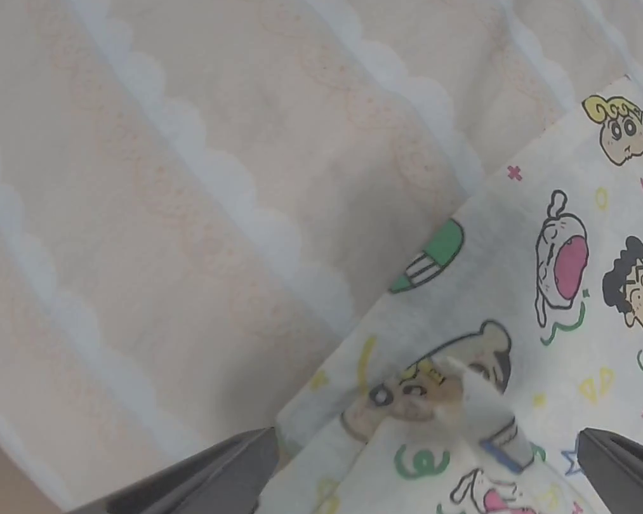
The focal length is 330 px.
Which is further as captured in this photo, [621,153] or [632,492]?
[621,153]

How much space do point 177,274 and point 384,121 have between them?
3.70 inches

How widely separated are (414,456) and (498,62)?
17.3 centimetres

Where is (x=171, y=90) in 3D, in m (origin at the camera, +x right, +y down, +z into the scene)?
(-0.061, -0.063, 0.122)

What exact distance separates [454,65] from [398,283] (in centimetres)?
9.8

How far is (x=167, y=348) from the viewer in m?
0.116

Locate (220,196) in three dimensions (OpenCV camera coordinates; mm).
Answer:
(-36, -21, 120)

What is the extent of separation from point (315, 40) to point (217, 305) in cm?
10.8

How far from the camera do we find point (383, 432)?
10.5 cm

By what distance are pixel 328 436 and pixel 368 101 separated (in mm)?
125

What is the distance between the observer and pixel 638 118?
12.3cm

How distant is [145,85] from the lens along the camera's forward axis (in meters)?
0.122

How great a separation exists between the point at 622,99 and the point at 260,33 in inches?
7.47

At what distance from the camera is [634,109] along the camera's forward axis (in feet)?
0.404

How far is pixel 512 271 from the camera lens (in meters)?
0.116

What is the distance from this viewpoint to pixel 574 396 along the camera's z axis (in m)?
0.114

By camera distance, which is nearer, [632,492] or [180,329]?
[632,492]

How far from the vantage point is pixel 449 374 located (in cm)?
10.6

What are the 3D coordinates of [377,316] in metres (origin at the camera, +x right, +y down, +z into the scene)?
(0.019, 0.021, 0.114)

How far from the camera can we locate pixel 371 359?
111 millimetres

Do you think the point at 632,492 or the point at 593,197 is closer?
the point at 632,492
